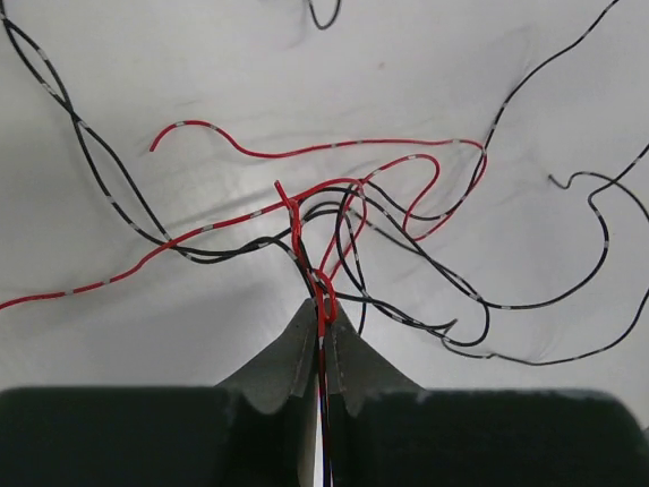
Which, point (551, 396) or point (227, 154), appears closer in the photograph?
point (551, 396)

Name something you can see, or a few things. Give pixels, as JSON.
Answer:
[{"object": "red cable", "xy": [336, 180]}]

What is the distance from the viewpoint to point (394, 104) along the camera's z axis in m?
0.20

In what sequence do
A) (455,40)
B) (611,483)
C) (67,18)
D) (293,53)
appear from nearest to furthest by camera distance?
(611,483), (67,18), (293,53), (455,40)

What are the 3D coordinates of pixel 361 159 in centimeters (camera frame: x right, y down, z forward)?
(1.5, -3.6, 19.0)

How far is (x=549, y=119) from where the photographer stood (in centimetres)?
22.9

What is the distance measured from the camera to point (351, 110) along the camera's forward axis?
187mm

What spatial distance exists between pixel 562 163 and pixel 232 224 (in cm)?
17.7

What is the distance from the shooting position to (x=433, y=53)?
7.93 inches

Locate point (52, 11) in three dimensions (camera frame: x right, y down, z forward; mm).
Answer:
(-90, -77, 146)

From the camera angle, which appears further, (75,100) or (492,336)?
(492,336)

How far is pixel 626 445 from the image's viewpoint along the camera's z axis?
29 millimetres

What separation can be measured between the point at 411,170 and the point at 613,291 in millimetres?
153

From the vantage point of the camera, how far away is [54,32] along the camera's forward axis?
0.480 feet

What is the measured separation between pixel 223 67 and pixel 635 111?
233mm

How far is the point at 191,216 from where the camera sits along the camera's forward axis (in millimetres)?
165

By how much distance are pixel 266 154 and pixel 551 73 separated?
15.8cm

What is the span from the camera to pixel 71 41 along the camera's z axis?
5.84 inches
